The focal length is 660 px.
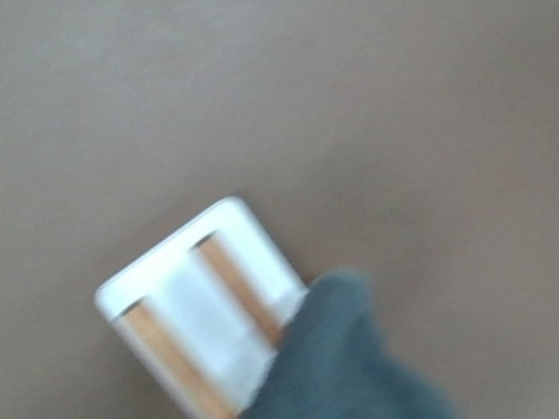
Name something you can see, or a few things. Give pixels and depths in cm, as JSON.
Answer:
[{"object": "rack", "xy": [193, 276], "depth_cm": 41.7}]

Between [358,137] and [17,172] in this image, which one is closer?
[17,172]

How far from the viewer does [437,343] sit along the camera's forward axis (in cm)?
45.4

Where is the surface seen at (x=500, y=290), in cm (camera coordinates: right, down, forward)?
(15.6, 5.7, 45.8)

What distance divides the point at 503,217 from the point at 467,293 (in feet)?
0.19

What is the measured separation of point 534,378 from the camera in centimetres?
47.0

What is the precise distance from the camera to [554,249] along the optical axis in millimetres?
461

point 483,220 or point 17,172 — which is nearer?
point 17,172

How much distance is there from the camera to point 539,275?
1.514ft

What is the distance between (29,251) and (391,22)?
0.27 m

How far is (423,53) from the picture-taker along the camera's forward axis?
16.92 inches

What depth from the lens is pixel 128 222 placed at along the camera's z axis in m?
0.41

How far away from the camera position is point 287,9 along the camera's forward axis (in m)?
0.41

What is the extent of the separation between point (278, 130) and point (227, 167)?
4.0 centimetres

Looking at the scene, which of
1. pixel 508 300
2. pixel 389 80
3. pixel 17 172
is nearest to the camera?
pixel 17 172

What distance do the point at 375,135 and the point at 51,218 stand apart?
20.8 centimetres

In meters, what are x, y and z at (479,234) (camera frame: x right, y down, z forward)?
(0.139, 0.017, 0.451)

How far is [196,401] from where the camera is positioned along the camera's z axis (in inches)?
16.80
